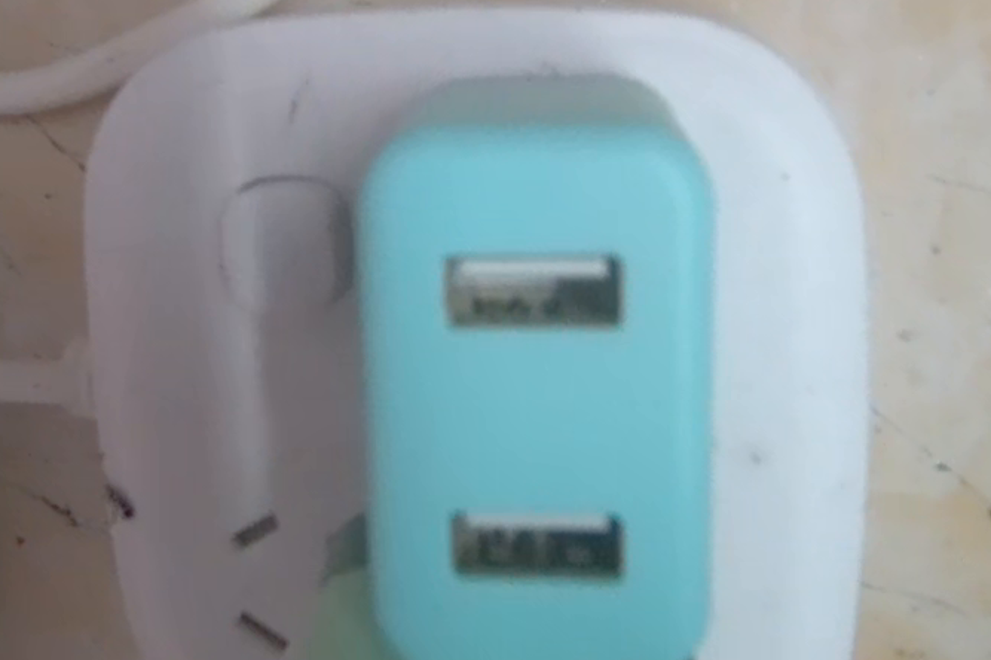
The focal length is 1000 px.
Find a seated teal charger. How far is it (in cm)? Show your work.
Location: (535, 193)
Edges: (364, 379), (710, 379)
Apparent size = 710 − 364 = 346 px
Actual size ≈ 2.5 cm
Distance = focal length × actual size ÷ apparent size = 1000 × 2.5 ÷ 346 = 7.2 cm
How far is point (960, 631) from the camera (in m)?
0.147
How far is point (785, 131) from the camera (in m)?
0.110
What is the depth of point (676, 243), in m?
0.069
